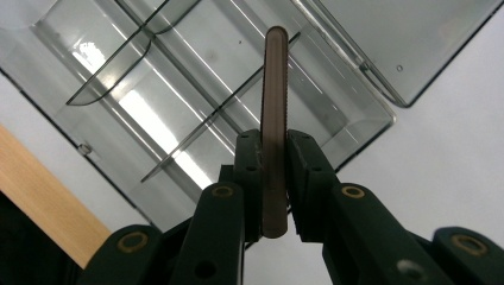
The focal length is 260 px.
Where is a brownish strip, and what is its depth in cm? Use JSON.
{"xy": [273, 116], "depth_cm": 9.0}
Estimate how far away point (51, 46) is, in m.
0.16
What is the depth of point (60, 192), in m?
0.19
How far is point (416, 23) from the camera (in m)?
0.15
